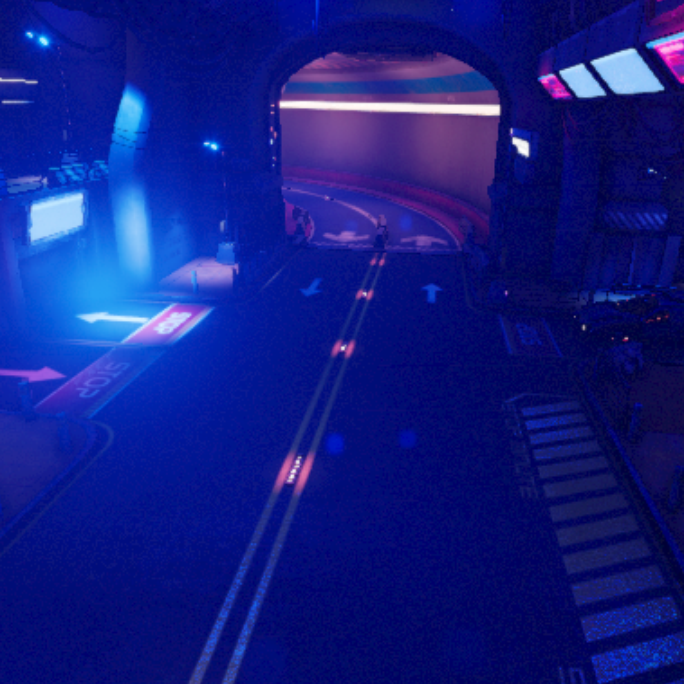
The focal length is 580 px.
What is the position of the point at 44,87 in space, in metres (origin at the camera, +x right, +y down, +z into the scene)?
(-14.31, -12.37, 28.32)

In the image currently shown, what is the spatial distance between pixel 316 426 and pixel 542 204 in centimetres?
1828

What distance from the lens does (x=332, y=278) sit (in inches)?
1128

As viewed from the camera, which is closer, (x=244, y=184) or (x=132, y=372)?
(x=132, y=372)

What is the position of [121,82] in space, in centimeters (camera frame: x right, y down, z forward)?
(-1073, -1282, 2850)

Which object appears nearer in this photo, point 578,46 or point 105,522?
point 105,522

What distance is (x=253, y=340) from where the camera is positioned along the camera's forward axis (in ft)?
69.4

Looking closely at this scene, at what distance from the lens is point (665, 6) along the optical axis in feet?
33.4

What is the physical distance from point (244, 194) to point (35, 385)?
50.6 feet

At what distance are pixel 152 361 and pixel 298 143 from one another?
52.3 metres

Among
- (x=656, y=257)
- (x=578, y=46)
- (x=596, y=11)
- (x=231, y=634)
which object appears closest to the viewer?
(x=231, y=634)

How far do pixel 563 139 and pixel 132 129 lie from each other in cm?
1911

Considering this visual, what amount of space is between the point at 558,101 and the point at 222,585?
959 inches

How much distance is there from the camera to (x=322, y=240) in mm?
36604

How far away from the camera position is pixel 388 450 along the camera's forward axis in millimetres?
14523

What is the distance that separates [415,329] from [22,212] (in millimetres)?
14407

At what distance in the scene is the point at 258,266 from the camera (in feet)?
92.7

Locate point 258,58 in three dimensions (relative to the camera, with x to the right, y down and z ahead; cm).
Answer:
(-397, -1382, 2777)

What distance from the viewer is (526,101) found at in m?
26.6

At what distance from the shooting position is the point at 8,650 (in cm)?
945

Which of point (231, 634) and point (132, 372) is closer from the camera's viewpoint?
point (231, 634)

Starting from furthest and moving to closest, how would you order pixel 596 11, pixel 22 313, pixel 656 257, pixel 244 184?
pixel 244 184 → pixel 656 257 → pixel 22 313 → pixel 596 11

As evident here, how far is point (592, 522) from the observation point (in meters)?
12.0
